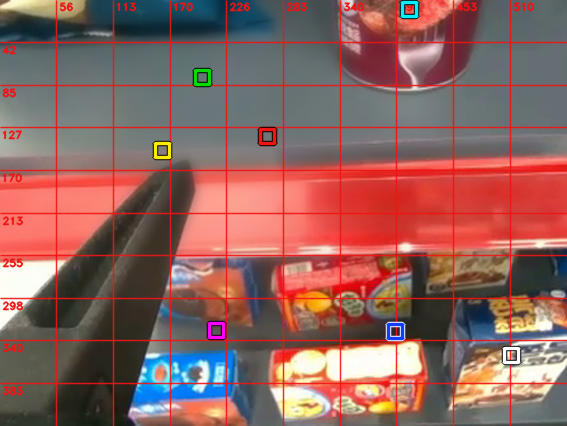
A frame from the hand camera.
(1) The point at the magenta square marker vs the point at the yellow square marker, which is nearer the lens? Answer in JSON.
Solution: {"answer": "point at the yellow square marker"}
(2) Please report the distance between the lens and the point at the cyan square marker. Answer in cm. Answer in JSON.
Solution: {"answer_cm": 19.0}
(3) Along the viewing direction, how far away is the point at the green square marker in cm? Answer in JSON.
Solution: {"answer_cm": 23.9}
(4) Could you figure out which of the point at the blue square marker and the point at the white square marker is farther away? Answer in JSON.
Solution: {"answer": "point at the blue square marker"}
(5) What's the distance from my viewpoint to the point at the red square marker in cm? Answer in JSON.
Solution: {"answer_cm": 20.8}
